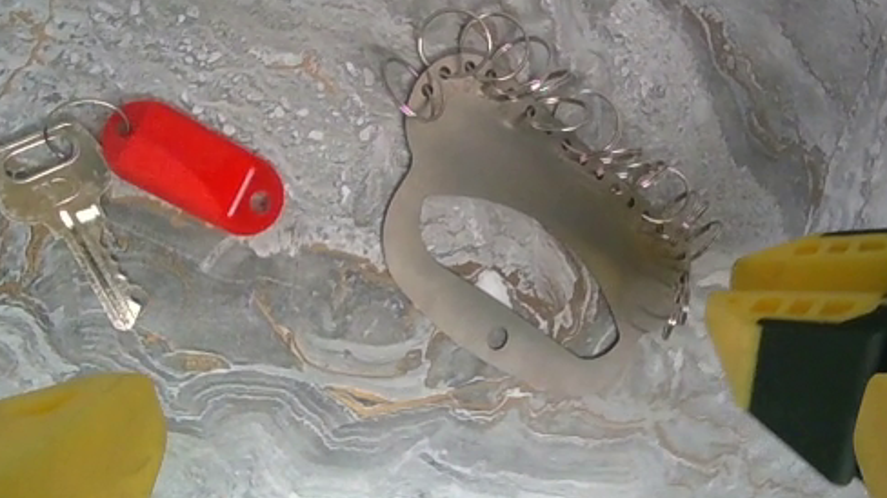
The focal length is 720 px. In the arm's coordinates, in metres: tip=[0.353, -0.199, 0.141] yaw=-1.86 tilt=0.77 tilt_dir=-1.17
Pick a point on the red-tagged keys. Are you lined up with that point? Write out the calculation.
Red-tagged keys: at (144, 164)
Spot straight below the gripper: (235, 279)
Offset right in the picture ≈ -0.024 m
Offset up in the picture ≈ 0.032 m
Picture right, in the arm's axes = (cos(yaw), sin(yaw)) = (cos(-1.86), sin(-1.86)) = (-0.285, -0.958)
Picture up, in the arm's axes = (-sin(yaw), cos(yaw)) = (0.958, -0.285)
Move = offset right * picture right + offset up * picture up = -0.024 * (-0.285, -0.958) + 0.032 * (0.958, -0.285) = (0.037, 0.014) m
New position = tip + move = (0.353, -0.199) + (0.037, 0.014) = (0.390, -0.185) m
Distance to move = sqrt(0.037^2 + 0.014^2) = 0.040 m
Lined up (within 0.02 m)? 0.040 >= 0.02, so no
